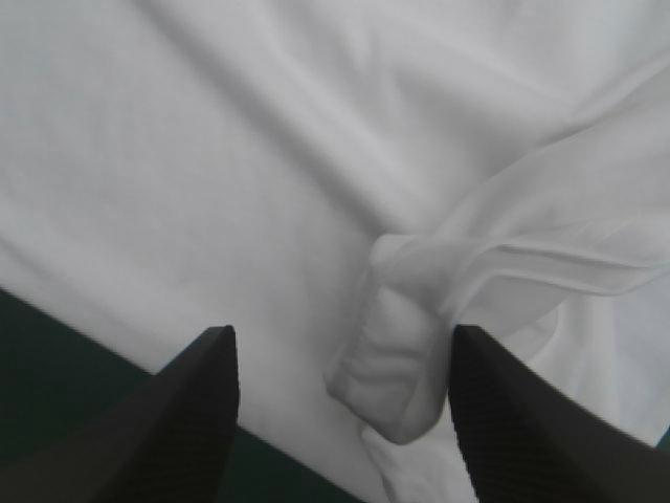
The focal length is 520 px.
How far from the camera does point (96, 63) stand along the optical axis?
22.5cm

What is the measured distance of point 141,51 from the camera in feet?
0.712

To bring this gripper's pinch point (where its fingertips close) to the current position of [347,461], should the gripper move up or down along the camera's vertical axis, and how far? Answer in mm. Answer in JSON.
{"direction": "down", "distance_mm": 64}

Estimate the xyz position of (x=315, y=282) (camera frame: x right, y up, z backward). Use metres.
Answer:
(-0.007, -0.023, -0.210)

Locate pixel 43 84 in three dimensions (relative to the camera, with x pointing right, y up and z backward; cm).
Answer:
(-13.1, 6.4, -23.5)

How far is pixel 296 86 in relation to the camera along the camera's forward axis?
0.202m

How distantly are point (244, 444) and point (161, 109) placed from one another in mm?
147

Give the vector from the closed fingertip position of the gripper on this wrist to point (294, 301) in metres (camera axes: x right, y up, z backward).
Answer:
(-0.018, 0.001, -0.090)

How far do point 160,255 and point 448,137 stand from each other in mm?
130

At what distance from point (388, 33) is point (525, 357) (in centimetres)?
12.6

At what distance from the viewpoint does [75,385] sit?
0.245 m

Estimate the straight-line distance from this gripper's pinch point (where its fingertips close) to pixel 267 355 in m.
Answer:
0.102

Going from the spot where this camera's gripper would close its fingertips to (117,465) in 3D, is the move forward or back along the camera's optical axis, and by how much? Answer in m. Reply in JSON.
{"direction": "back", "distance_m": 0.055}

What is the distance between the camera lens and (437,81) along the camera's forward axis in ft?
0.611

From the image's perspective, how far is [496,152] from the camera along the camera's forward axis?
0.612 ft

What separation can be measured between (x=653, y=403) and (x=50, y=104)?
27.1 centimetres

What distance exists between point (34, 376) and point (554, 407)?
24.8cm

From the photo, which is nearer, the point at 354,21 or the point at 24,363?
the point at 354,21

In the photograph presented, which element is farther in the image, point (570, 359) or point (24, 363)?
point (24, 363)

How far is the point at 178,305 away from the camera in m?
0.225

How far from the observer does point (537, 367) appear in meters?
0.189

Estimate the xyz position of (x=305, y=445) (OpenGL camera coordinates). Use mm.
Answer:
(-12, -92, -217)

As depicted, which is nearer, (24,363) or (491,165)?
(491,165)

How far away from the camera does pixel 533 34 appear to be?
6.63 inches

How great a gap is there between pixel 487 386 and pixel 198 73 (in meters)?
0.168
